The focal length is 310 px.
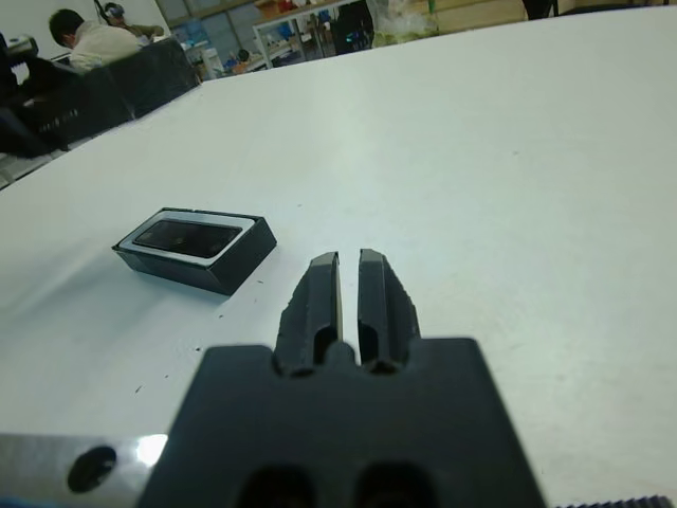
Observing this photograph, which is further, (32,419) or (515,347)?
(32,419)

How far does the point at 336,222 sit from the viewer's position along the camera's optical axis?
206 millimetres

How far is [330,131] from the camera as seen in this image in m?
0.33

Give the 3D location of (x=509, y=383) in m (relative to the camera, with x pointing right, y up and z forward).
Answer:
(0.055, -0.039, 0.108)

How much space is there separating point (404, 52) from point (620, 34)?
11.28 inches

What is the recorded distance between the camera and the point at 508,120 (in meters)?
0.25

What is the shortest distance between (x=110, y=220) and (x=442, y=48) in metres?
0.49

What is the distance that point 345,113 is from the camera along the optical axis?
0.36 metres

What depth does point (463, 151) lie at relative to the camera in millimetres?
230

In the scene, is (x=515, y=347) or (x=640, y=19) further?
(x=640, y=19)

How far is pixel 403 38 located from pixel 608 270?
7.979 feet

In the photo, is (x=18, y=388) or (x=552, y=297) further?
(x=18, y=388)

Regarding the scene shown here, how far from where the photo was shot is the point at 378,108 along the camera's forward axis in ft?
1.13

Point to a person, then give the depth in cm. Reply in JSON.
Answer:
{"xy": [89, 41], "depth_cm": 162.4}

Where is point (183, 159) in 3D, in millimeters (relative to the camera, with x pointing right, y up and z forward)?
(-210, 142, 398)

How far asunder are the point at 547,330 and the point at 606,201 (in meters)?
0.09

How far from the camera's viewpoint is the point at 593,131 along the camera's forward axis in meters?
0.21

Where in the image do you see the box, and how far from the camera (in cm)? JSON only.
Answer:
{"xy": [227, 267], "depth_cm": 17.7}

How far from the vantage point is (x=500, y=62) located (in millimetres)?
353
